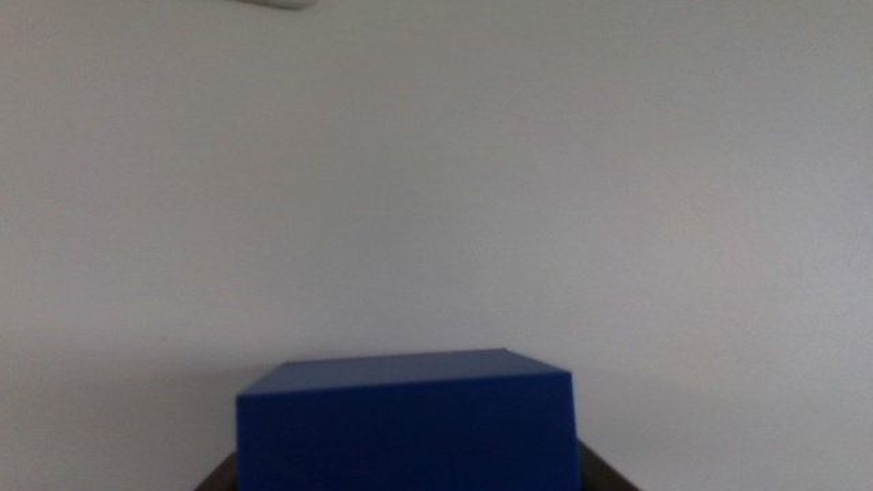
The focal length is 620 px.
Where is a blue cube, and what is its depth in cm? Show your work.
Location: (434, 422)
Edges: (238, 420), (573, 420)
Size in pixels = 573 - 238 = 335 px
Actual size ≈ 5.0 cm
Distance from the camera = focal length × actual size / size in pixels = 620 × 5.0 / 335 = 9.3 cm
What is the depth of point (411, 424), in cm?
8.9
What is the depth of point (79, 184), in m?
0.137
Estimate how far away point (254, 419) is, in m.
0.089
